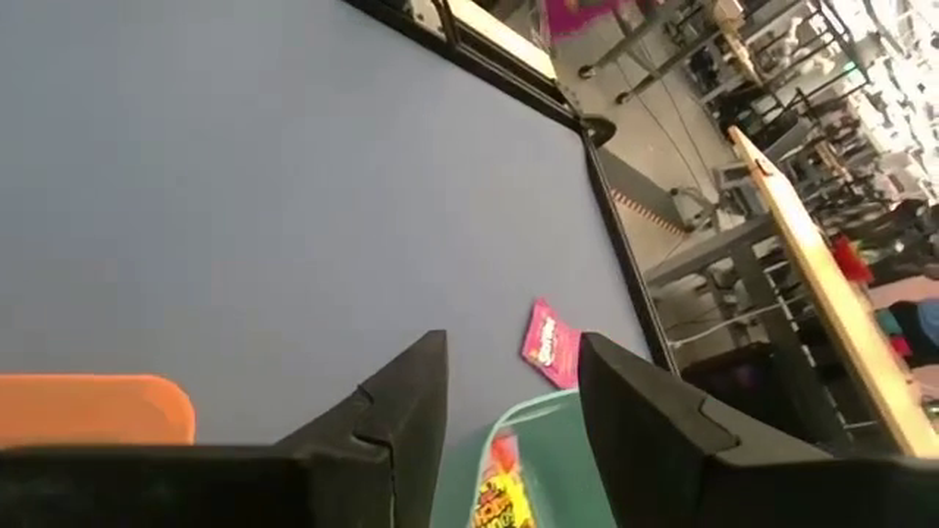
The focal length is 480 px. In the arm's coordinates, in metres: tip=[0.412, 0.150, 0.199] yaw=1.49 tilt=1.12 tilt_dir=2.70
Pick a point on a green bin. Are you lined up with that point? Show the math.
Green bin: pixel (543, 445)
Where the gripper would land if it went straight down: (254, 493)
Error right in the picture ≈ 0.192 m
Error up in the picture ≈ 0.054 m
Picture right, in the arm's axes = (cos(yaw), sin(yaw)) = (cos(1.49), sin(1.49)) = (0.081, 0.997)
Picture up, in the arm's axes = (-sin(yaw), cos(yaw)) = (-0.997, 0.081)
Move = error right * picture right + error up * picture up = 0.192 * (0.081, 0.997) + 0.054 * (-0.997, 0.081) = (-0.038, 0.196) m
New position = tip + move = (0.412, 0.150) + (-0.038, 0.196) = (0.374, 0.346) m
Length of the move = sqrt((-0.038)^2 + 0.196^2) = 0.200 m
Lined up (within 0.02 m)? 0.200 >= 0.02, so no
